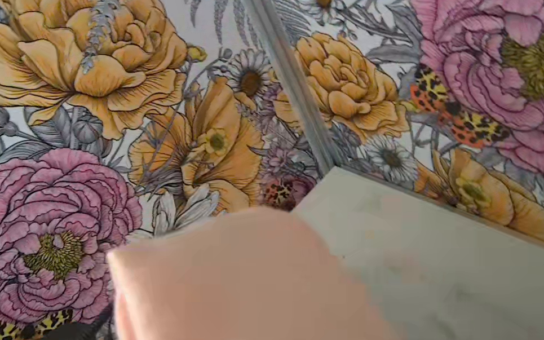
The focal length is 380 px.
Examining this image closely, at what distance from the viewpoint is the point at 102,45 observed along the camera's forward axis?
63.8cm

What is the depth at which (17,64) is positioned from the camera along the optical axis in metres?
0.568

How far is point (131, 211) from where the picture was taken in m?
0.753

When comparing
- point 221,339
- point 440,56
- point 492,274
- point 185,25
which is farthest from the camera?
point 185,25

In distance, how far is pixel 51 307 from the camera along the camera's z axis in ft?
2.321

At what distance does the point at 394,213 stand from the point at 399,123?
0.169 metres

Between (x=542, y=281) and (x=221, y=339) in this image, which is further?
(x=542, y=281)

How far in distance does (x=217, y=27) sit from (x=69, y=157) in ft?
1.229

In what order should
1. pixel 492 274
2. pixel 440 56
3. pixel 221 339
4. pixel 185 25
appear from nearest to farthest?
pixel 221 339 < pixel 440 56 < pixel 492 274 < pixel 185 25

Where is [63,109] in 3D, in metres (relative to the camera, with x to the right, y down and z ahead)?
(-0.371, -0.100, 0.628)

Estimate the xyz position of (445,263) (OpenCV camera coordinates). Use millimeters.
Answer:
(282, 141, 687)

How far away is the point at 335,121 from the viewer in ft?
3.031

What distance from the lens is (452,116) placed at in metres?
0.650

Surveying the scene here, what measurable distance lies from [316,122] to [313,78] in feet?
0.421

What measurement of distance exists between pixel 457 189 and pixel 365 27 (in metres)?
0.335

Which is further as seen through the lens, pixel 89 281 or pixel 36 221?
pixel 89 281

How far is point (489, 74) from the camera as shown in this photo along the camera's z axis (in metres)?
0.547

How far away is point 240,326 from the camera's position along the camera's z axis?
0.119 meters

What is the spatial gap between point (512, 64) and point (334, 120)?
440mm

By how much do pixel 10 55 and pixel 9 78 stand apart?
34 millimetres

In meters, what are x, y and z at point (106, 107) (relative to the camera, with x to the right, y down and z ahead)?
(-0.311, -0.108, 0.670)

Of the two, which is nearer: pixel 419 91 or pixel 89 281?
pixel 419 91

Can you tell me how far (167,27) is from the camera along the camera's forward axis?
2.295ft
